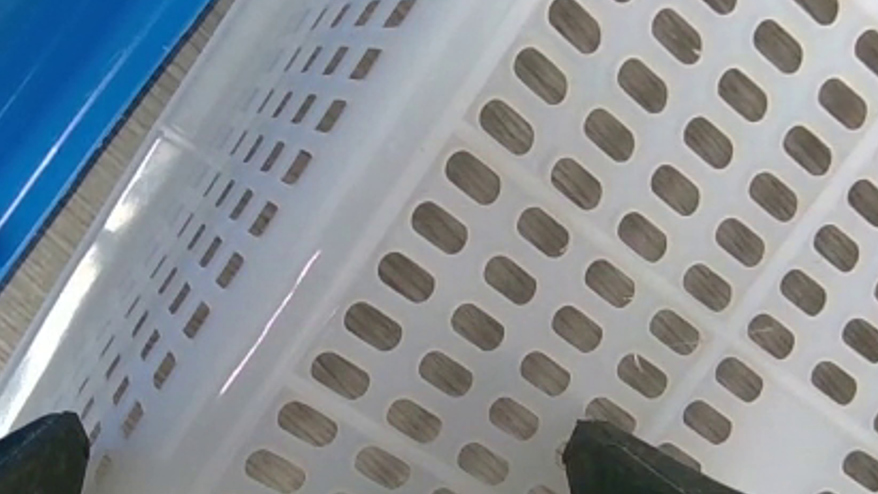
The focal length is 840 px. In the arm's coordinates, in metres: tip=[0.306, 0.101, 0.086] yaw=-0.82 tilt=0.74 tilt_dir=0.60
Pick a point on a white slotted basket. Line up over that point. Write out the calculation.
White slotted basket: pixel (629, 122)
Where the gripper would land: (326, 437)
Offset right in the image ≈ 0.045 m
Offset up in the image ≈ 0.054 m
Image right, in the arm's axes = (cos(yaw), sin(yaw)) = (cos(-0.82), sin(-0.82)) = (0.682, -0.731)
Image up, in the arm's axes = (-sin(yaw), cos(yaw)) = (0.731, 0.682)
Move = offset right × image right + offset up × image up = 0.045 × (0.682, -0.731) + 0.054 × (0.731, 0.682) = (0.070, 0.004) m
Goal = tip + move = (0.306, 0.101) + (0.070, 0.004) = (0.376, 0.105) m
Distance to move = √(0.070² + 0.004²) = 0.070 m
Lined up to begin with (within 0.02 m)? 0.070 ≥ 0.02, so no
